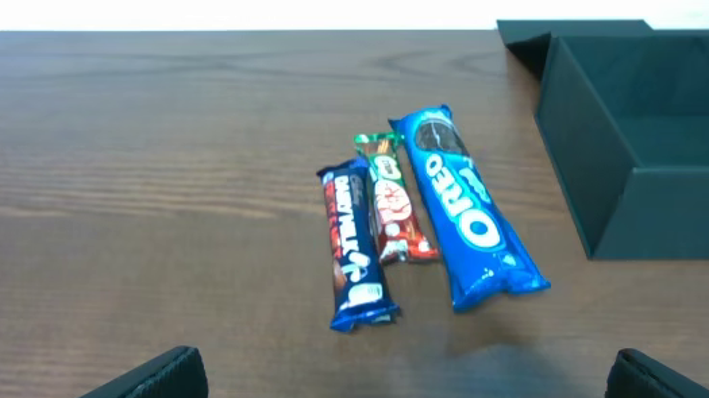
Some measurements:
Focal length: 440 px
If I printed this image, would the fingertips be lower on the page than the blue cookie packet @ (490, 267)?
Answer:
yes
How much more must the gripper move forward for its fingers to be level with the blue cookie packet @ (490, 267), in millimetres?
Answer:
142
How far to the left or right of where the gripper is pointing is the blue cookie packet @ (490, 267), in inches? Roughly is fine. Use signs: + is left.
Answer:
-2
